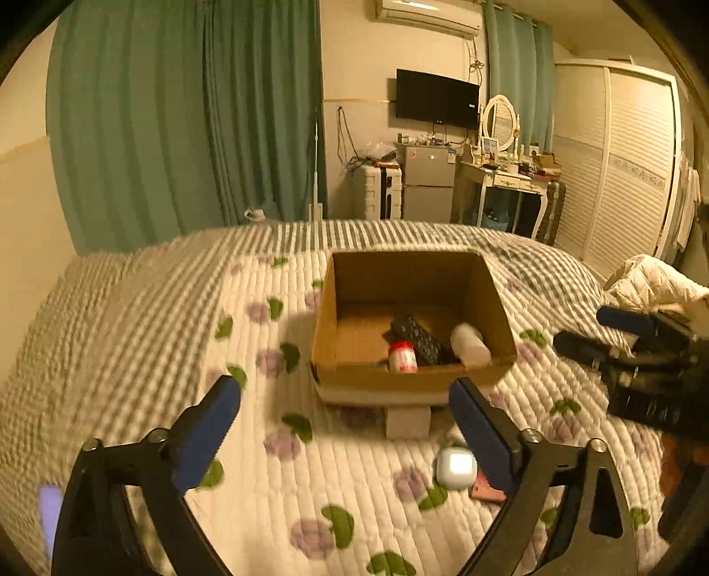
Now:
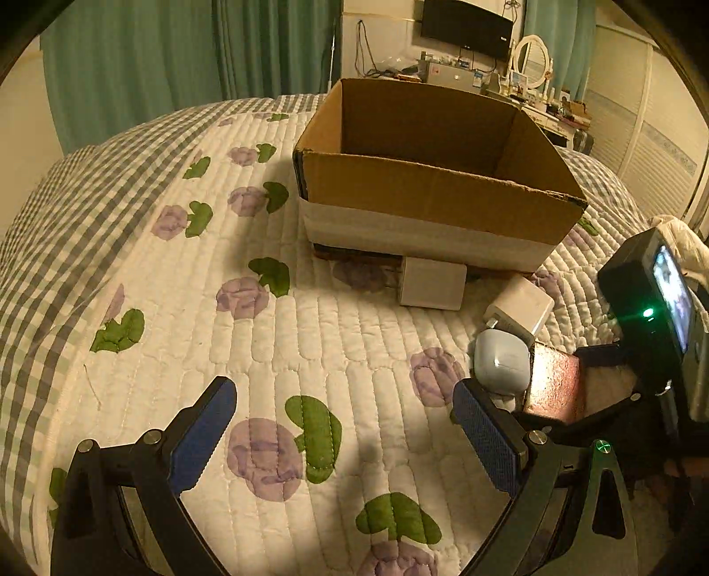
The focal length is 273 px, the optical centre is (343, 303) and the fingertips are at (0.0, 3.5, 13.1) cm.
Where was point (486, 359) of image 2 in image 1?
[443, 470]
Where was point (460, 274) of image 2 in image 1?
[426, 415]
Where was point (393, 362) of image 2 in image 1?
[382, 479]
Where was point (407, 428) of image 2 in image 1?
[392, 516]
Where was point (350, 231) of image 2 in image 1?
[348, 398]
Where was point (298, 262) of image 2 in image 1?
[314, 414]
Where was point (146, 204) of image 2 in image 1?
[193, 369]
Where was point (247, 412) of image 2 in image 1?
[298, 515]
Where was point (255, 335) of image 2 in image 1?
[295, 470]
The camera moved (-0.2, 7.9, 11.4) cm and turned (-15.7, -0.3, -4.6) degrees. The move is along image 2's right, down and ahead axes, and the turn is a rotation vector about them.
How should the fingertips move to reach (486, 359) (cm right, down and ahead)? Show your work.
In image 1: (443, 470)
Lens distortion: too large to triangulate
Depth by eye ≈ 17.2 cm
Right of the camera ≈ 10.1 cm
Down from the camera ≈ 4.0 cm
Offset = (right, down, depth) - fingertips = (10.1, 4.0, 17.2) - (0.0, 3.5, 13.1) = (10.1, 0.5, 4.1) cm
Between the fingers? no
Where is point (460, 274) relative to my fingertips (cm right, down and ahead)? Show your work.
In image 1: (426, 415)
Lens distortion: too large to triangulate
Depth by eye ≈ 20.6 cm
Right of the camera ≈ 9.4 cm
Down from the camera ≈ -2.3 cm
Offset = (right, down, depth) - fingertips = (9.4, -2.3, 20.6) - (0.0, 3.5, 13.1) = (9.4, -5.8, 7.5) cm
Between the fingers? no
